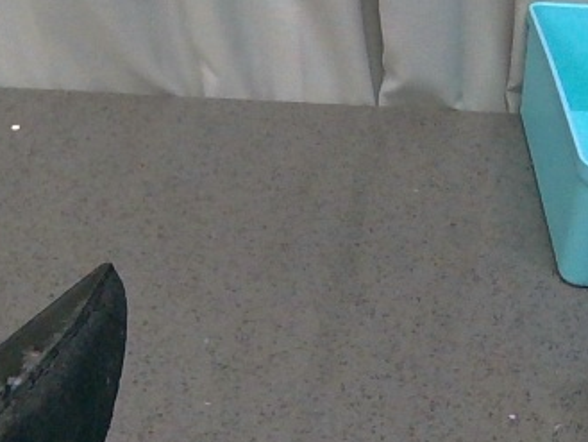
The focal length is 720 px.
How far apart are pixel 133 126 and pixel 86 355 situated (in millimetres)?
565

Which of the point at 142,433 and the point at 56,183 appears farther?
the point at 56,183

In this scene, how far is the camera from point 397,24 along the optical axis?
57.6 centimetres

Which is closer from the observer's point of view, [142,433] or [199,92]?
[142,433]

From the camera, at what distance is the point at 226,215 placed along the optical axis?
0.533m

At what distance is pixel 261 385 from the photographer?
41.6 cm

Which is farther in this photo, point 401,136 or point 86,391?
point 401,136

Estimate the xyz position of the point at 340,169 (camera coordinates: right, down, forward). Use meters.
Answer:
(0.038, -0.042, 0.577)

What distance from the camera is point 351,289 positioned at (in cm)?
47.2

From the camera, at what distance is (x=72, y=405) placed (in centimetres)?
8.7

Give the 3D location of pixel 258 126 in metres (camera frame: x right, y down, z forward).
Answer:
(-0.031, -0.084, 0.628)

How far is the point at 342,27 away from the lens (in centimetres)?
60.0

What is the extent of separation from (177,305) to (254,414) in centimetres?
9.7

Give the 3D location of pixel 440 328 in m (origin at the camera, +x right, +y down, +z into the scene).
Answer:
(0.091, 0.066, 0.444)

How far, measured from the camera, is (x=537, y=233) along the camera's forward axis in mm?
510

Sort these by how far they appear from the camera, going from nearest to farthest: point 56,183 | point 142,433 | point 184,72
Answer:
point 142,433 < point 56,183 < point 184,72

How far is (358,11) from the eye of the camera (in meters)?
0.590

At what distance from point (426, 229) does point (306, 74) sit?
0.207 m

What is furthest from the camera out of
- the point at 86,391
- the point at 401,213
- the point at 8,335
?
the point at 401,213

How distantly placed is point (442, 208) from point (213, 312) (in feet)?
0.624

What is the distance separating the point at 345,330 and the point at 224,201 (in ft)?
0.508

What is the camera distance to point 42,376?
80 mm

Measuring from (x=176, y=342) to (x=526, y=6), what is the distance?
389 millimetres
